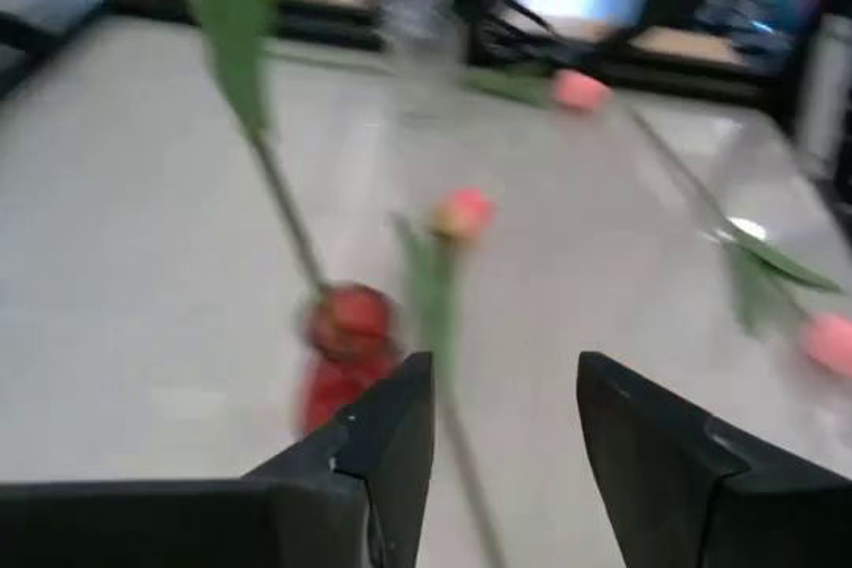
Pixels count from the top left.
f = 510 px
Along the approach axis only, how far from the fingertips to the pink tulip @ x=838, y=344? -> 19.7 centimetres
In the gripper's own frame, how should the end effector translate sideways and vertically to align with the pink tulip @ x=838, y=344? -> 23.2 centimetres to the right and 8.9 centimetres down
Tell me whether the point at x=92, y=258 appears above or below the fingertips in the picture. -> Above
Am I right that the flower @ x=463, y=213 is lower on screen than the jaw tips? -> No
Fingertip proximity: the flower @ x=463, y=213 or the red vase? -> The red vase
